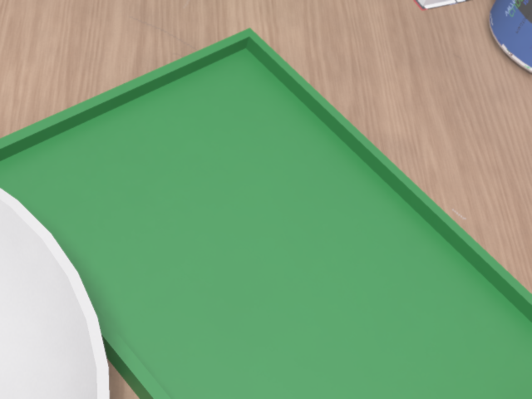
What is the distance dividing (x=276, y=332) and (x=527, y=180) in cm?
14.8

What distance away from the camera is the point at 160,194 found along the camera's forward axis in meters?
0.299

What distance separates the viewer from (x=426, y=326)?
294mm

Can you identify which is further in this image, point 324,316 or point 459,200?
point 459,200

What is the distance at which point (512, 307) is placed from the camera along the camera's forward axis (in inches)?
12.16

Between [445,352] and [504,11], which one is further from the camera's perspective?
[504,11]

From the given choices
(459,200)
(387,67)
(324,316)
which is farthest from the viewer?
(387,67)

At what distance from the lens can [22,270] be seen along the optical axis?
9.19 inches

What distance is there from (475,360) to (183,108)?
5.90 inches

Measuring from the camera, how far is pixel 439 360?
0.940 ft

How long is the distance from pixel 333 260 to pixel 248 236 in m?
0.033

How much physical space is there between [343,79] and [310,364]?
146mm

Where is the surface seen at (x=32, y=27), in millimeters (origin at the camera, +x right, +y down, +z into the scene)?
(-98, -73, 338)

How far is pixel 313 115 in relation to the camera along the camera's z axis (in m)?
0.344

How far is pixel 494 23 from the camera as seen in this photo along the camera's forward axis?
0.407 m

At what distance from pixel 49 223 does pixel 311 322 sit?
0.098m

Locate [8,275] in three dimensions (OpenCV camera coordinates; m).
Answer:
(-0.075, 0.022, 0.236)

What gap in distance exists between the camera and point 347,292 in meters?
0.294

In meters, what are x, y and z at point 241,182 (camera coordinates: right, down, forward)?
(-0.010, -0.007, 0.312)

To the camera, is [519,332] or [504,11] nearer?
[519,332]

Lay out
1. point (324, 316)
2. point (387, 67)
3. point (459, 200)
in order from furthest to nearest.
point (387, 67) > point (459, 200) > point (324, 316)

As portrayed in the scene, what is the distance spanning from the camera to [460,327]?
0.975ft
